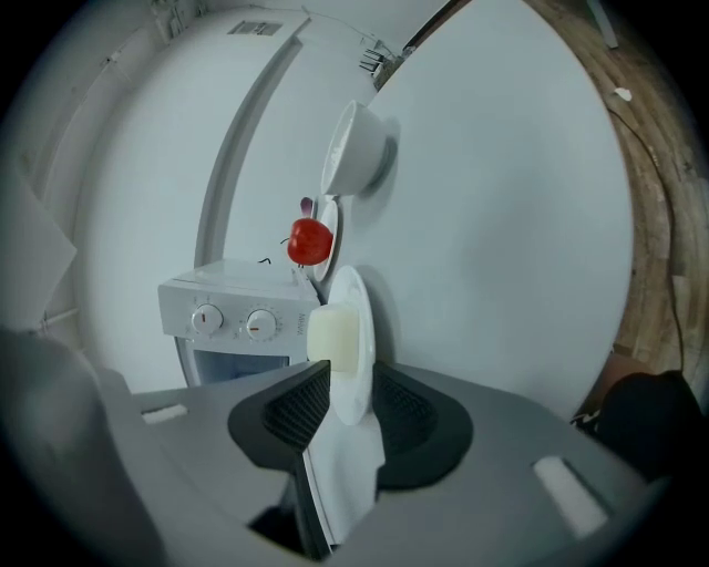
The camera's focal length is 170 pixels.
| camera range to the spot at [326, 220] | 314 mm |
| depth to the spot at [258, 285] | 257 mm |
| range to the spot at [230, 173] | 984 mm |
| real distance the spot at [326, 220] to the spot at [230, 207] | 1220 mm |
